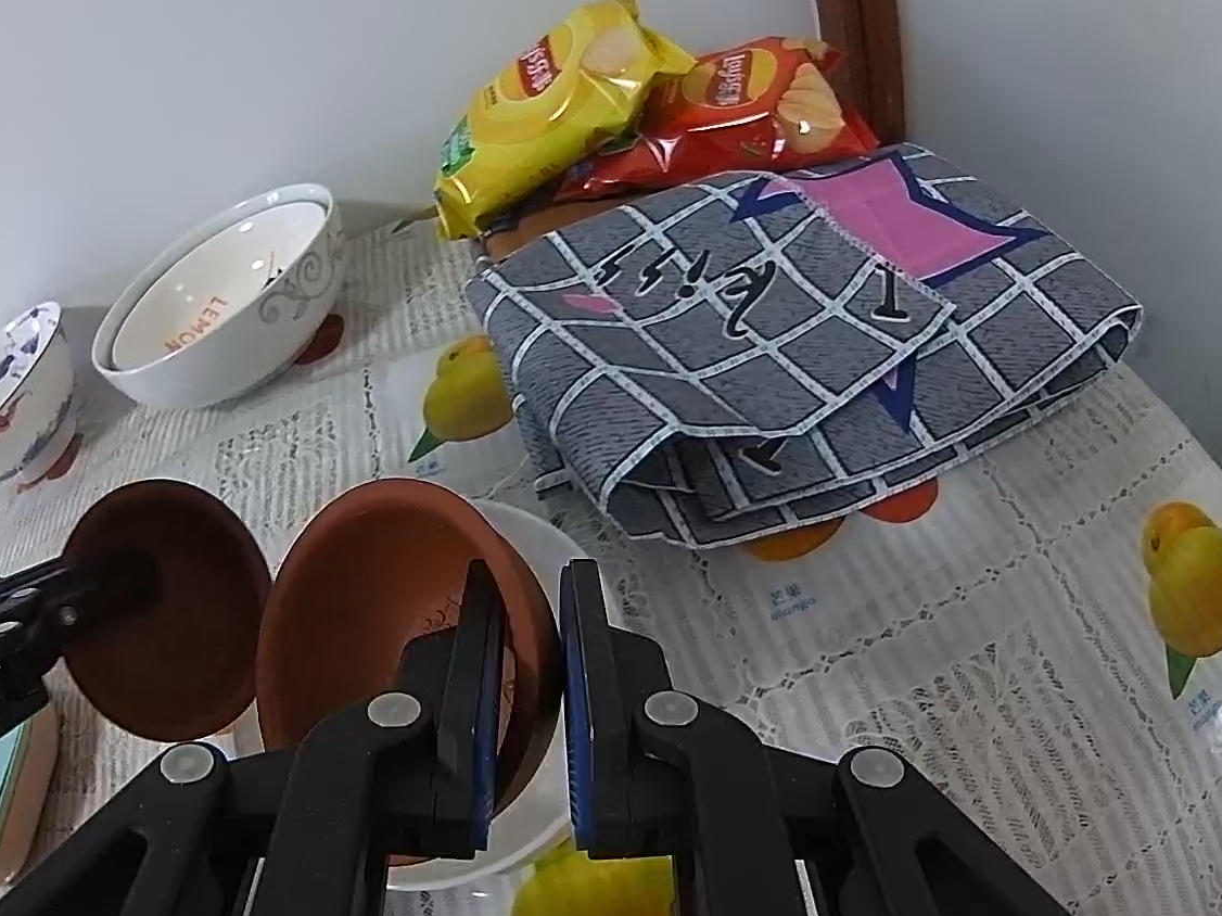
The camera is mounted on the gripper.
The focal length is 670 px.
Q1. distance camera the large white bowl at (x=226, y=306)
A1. Approximately 463 millimetres.

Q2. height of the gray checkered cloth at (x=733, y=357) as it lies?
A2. Approximately 65 millimetres.

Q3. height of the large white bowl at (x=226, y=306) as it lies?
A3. Approximately 69 millimetres.

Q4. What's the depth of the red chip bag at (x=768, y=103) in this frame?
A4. Approximately 330 millimetres.

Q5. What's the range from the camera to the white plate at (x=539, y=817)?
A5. Approximately 140 millimetres.

